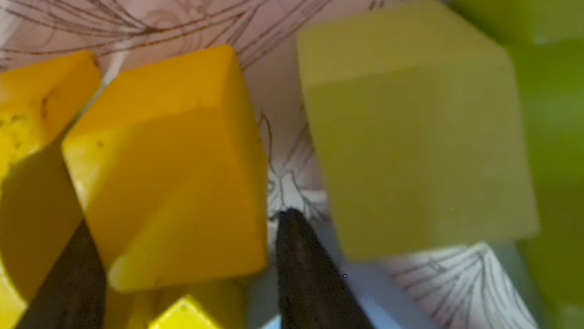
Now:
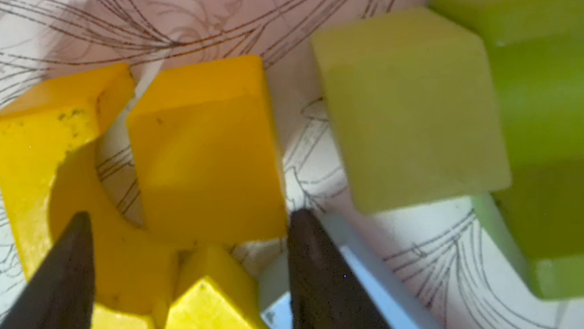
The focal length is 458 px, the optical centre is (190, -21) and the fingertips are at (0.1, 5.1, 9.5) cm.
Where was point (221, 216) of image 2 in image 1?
[187, 246]
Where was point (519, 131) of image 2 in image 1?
[553, 148]
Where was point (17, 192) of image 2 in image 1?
out of view
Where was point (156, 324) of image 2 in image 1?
out of view
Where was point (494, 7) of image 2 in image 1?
out of view
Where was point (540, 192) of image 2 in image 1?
[575, 222]
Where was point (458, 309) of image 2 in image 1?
out of view
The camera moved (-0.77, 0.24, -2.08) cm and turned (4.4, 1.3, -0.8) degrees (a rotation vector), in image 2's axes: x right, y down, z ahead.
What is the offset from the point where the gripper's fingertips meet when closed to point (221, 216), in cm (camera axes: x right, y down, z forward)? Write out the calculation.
Match in image 1: (187, 246)
Lens distortion: small
Without the rotation = (187, 246) rotated by (-4.4, -1.3, 0.8) degrees = (172, 295)
Shift in y = 295 - 216 = 79 px
Pixels from centre = 295 - (-21) = 316 px
Depth = (focal length * move down - pixels from centre * move ahead) / shift = (458 * 0.24 - 316 * (-2.08)) / 79 = (109.92 - (-657.28)) / 79 = 767.2 / 79 = 9.7 cm
Right of the camera ~ 0.7 cm
Down from the camera ~ 4.7 cm
Offset = (right, down, depth) - fingertips = (0.7, 4.7, 9.7) - (0.1, 5.1, 9.5) = (0.6, -0.4, 0.2) cm
Between the fingers? yes
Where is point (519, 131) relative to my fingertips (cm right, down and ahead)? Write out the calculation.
Match in image 1: (553, 148)
Lens distortion: small
Without the rotation = (553, 148) rotated by (-4.4, -1.3, 0.8) degrees = (545, 191)
Shift in y = 191 - 131 = 60 px
Pixels from centre = 191 - (-21) = 212 px
Depth = (focal length * move down - pixels from centre * move ahead) / shift = (458 * 0.24 - 212 * (-2.08)) / 60 = (109.92 - (-440.96)) / 60 = 550.88 / 60 = 9.2 cm
Right of the camera = (x - centre x) * depth / focal length = (519 - 190) * 9.2 / 458 = 6.6 cm
Down from the camera = (y - centre y) * depth / focal length = (131 - (-21)) * 9.2 / 458 = 3.1 cm
Offset = (right, down, depth) - fingertips = (6.6, 3.1, 9.2) - (0.1, 5.1, 9.5) = (6.5, -2.0, -0.3) cm
Between the fingers? no
